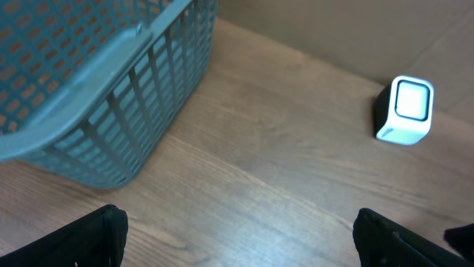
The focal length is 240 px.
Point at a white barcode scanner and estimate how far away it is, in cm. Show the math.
Pixel: (404, 101)
Edge pixels: (398, 143), (407, 75)
Size in the image = sqrt((407 - 398)^2 + (143 - 75)^2) = 69 px
Real size ≈ 14.5 cm
Distance = focal length * real size / size in the image = 240 * 14.5 / 69 = 50.4 cm
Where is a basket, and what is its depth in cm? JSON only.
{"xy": [84, 73], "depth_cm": 50.0}
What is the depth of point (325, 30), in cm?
58.3
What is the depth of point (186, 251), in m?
0.395
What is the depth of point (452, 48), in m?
0.486
